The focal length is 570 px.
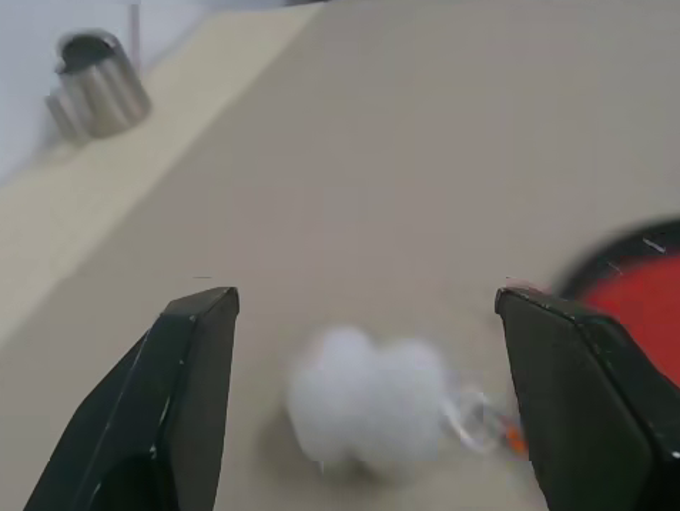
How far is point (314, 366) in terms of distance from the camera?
0.241m

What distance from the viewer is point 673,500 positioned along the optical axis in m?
0.064

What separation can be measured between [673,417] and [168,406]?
0.058 metres

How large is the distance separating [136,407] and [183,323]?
0.049ft

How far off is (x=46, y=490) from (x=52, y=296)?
1.543 ft

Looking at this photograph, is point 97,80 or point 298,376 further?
point 97,80

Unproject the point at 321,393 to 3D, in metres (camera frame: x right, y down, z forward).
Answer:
(-0.007, 0.056, 0.233)

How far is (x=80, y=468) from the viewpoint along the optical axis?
2.38 inches

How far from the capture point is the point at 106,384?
6.8cm

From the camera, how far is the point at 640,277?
0.954ft

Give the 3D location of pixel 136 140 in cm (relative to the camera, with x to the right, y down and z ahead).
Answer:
(-23.7, -13.5, 65.7)

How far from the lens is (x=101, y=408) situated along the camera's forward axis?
0.215ft

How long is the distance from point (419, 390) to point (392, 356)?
0.019 m

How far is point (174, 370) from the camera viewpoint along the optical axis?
0.228 feet

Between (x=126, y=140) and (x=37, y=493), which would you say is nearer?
(x=37, y=493)

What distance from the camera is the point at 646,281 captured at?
28.8 cm

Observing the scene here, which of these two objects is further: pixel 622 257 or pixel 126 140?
pixel 126 140
